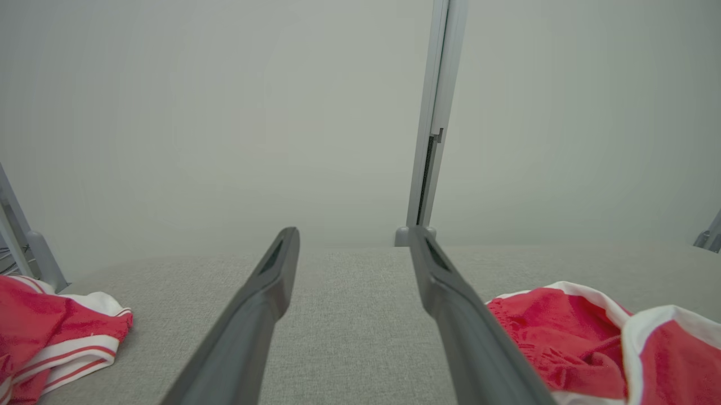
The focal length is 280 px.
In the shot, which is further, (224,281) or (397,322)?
(224,281)

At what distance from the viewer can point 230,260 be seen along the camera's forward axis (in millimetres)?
390

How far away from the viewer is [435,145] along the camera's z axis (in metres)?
0.675

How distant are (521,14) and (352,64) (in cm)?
36.9

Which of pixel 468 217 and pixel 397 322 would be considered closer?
pixel 397 322

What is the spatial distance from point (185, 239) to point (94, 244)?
0.237 metres

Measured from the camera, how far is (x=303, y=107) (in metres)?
0.606

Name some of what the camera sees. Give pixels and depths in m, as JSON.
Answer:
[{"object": "garment", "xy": [563, 337], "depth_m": 0.227}]

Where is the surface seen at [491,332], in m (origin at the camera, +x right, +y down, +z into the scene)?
(0.030, 0.027, 0.063)

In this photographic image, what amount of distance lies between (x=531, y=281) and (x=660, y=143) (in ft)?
2.460

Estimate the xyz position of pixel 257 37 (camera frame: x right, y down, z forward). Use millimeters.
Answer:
(-207, -353, 540)

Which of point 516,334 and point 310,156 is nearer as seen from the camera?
point 516,334

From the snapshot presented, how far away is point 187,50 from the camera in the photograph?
21.09 inches

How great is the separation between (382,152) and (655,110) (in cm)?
71.5

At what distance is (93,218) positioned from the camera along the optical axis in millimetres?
661

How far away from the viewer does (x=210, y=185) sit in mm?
658

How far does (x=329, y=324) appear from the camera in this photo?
0.275m

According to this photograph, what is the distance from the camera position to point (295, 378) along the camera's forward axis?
221 millimetres
